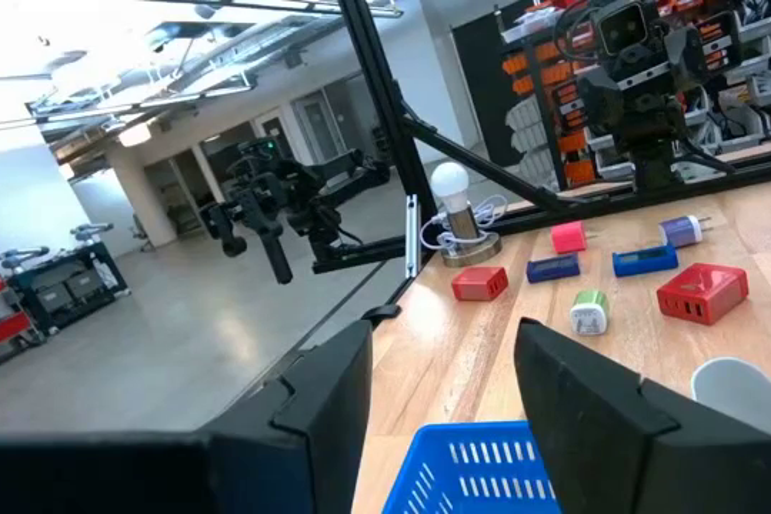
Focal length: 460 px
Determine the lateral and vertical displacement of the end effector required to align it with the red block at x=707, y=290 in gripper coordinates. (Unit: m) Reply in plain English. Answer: To line the gripper up with the red block at x=707, y=290 in its own frame, it should move 0.245 m right and 0.101 m down.
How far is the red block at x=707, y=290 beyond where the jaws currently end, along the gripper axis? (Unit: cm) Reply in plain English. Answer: The fingertips would come level with the red block at x=707, y=290 after a forward move of 25.2 cm.
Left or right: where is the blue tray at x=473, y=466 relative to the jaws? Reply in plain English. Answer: For alignment with the blue tray at x=473, y=466, the direction of travel is right.
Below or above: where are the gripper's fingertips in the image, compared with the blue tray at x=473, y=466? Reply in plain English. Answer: In the image, the gripper's fingertips are above the blue tray at x=473, y=466.
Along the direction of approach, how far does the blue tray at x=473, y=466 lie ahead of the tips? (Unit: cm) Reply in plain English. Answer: Looking down the gripper's axis, the fingertips are behind the blue tray at x=473, y=466 by 12.8 cm.
